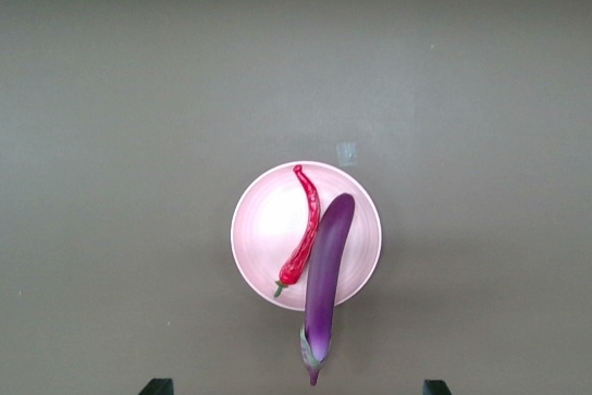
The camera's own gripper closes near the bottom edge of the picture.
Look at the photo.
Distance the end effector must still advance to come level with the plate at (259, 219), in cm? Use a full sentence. Only counting the approach direction, the plate at (259, 219) is forward of the fingertip plane by 41 centimeters.
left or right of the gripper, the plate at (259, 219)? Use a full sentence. To grasp the plate at (259, 219), the jaws have to slide left.
